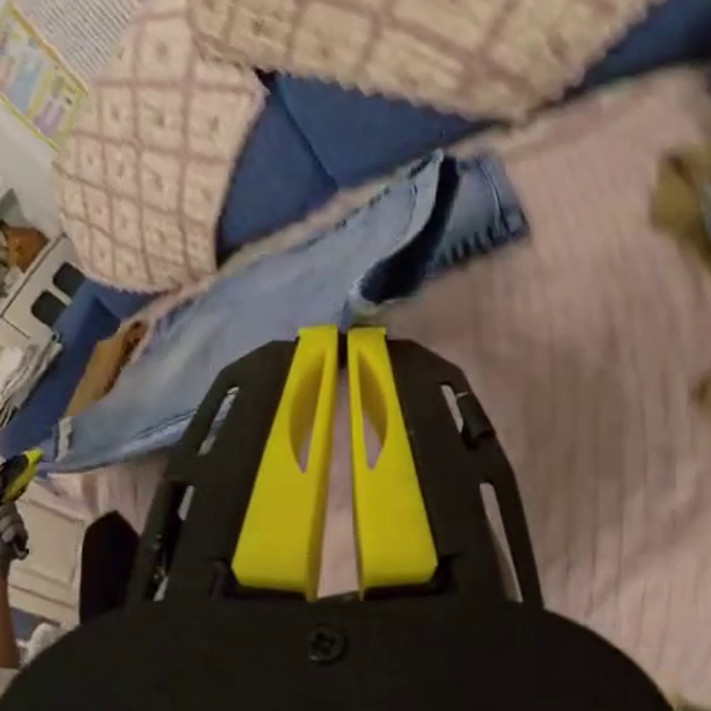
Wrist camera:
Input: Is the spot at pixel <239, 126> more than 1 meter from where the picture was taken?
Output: no
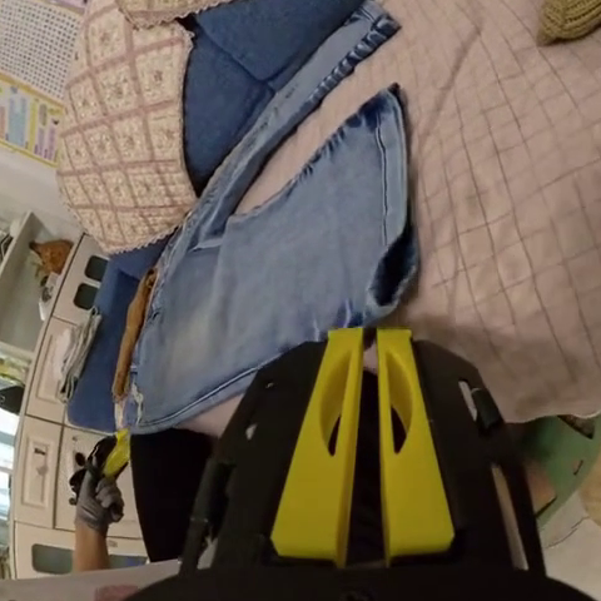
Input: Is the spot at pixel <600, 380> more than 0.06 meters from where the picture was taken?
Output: yes
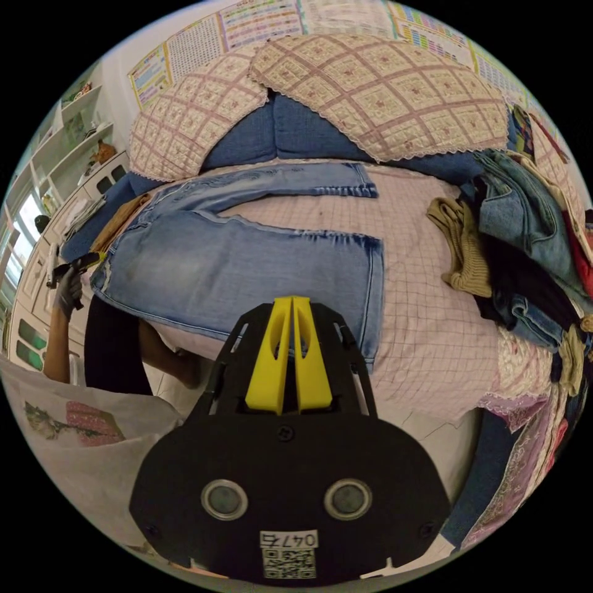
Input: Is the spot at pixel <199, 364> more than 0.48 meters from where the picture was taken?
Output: yes
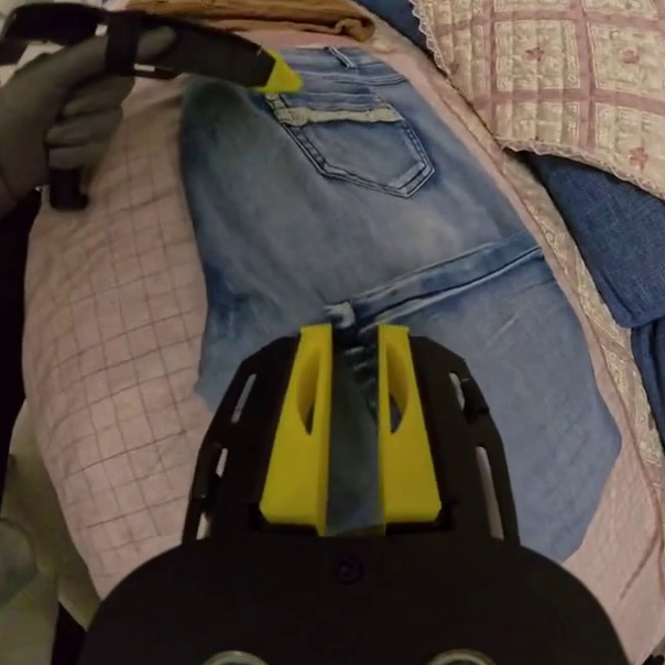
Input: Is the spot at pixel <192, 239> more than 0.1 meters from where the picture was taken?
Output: yes
